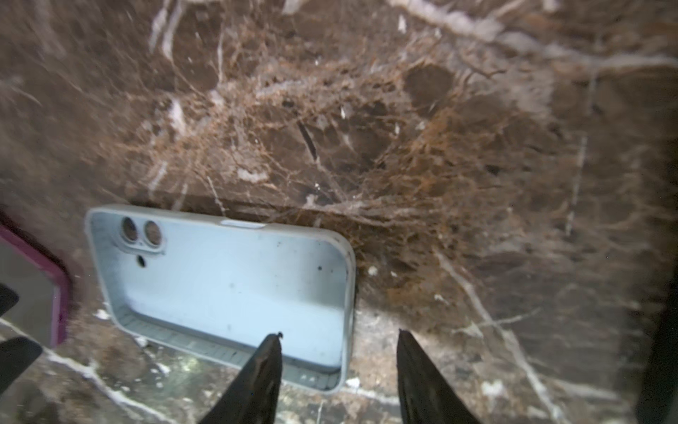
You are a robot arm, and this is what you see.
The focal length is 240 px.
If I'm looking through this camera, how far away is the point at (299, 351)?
Estimated at 12.2 centimetres.
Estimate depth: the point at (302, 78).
I'd say 9.5 centimetres.
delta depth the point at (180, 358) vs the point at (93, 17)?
The point at (180, 358) is farther by 3.6 centimetres.
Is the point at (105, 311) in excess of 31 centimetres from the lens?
no
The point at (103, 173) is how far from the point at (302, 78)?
Straight line: 13.1 centimetres.
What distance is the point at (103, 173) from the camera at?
Looks like 13.5 centimetres.
